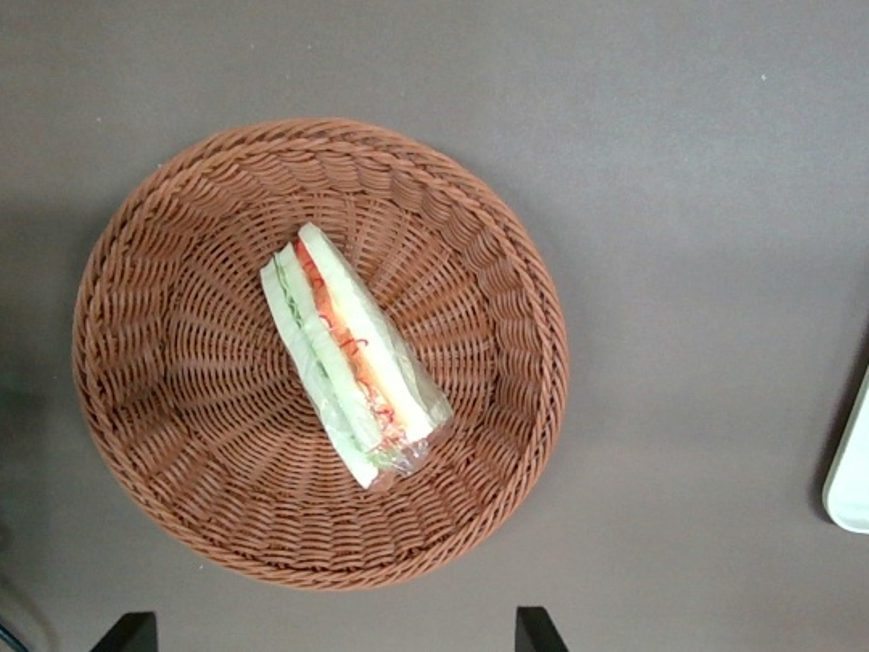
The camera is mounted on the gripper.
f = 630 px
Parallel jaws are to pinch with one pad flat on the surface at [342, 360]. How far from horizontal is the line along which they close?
51 deg.

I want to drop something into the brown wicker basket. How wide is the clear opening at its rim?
10.7 inches.

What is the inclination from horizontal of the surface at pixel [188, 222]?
61 deg.

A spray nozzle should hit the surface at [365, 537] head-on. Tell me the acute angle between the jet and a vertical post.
62 deg.

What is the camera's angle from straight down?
14 deg.

